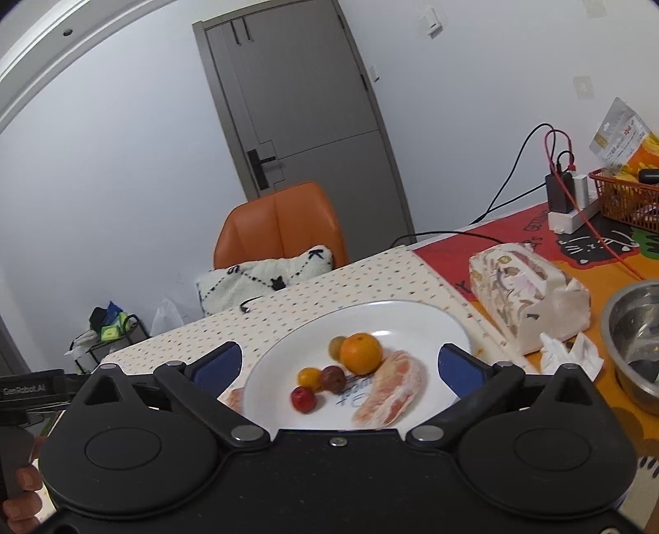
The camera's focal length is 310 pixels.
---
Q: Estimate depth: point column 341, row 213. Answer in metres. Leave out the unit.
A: 1.76
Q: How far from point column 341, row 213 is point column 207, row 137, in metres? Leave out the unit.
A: 0.90
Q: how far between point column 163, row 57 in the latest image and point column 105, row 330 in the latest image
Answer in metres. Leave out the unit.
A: 1.71
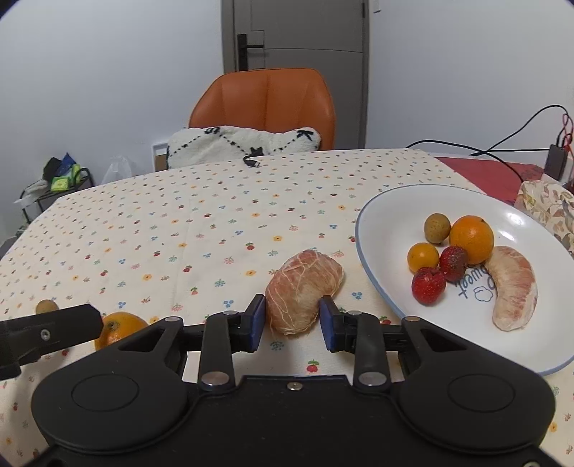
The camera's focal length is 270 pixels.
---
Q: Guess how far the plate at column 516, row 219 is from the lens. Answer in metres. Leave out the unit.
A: 0.19
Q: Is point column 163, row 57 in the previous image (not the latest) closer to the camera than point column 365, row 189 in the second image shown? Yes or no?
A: No.
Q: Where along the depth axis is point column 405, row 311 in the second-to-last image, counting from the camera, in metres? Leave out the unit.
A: 0.31
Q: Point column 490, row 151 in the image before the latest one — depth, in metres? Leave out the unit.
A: 0.86
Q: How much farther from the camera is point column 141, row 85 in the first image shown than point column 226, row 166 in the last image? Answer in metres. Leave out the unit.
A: 0.91
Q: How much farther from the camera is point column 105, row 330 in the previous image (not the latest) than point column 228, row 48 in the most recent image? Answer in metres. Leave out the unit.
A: 0.30
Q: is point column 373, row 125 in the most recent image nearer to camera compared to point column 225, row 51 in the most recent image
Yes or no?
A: No.
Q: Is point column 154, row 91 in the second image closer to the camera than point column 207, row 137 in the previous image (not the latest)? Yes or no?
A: Yes.
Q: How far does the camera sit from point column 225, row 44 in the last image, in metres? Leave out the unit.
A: 1.17
